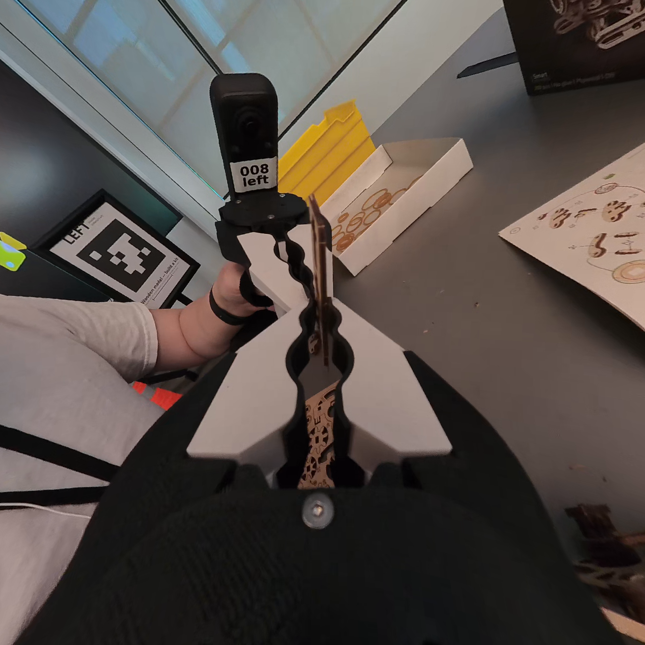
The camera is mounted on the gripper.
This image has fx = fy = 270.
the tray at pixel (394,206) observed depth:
11 in.
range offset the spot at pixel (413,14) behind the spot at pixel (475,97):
67 in.
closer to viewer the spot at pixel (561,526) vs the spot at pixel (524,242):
The spot at pixel (561,526).
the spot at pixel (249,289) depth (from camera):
9 in.
